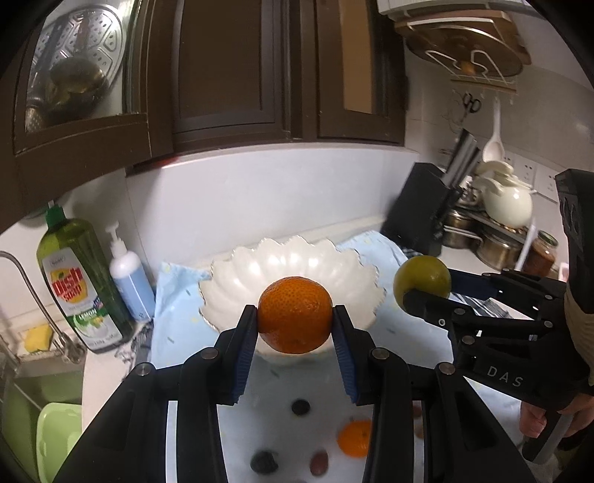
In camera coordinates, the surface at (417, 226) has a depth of 49.0 cm.
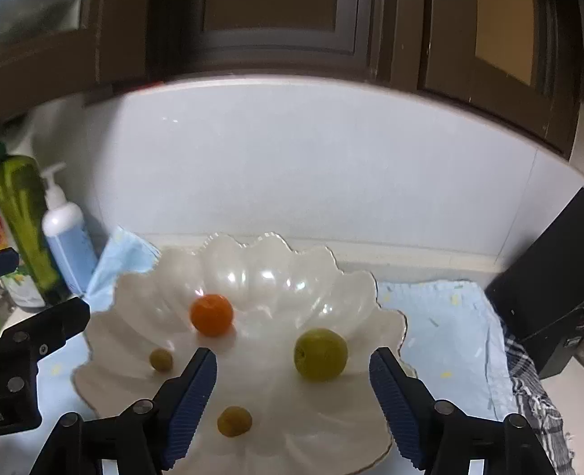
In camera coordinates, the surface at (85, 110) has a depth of 24.2 cm.
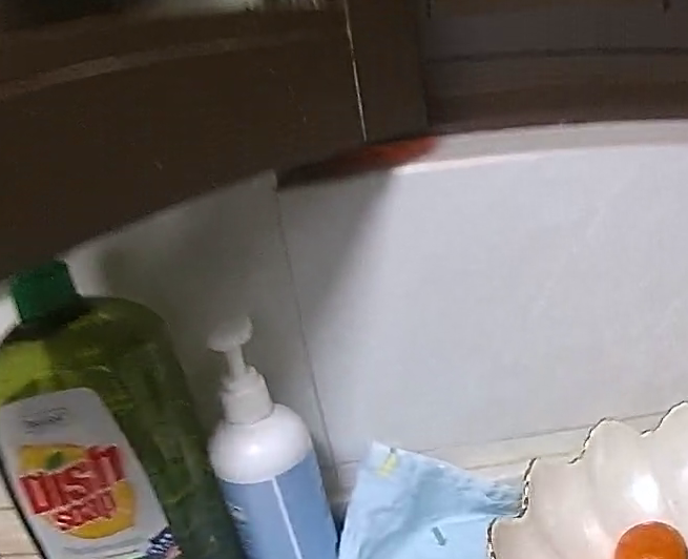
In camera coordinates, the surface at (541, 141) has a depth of 36.8 cm.
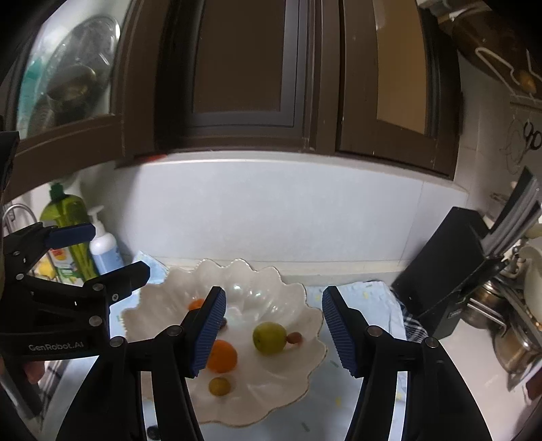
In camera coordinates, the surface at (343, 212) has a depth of 35.2 cm.
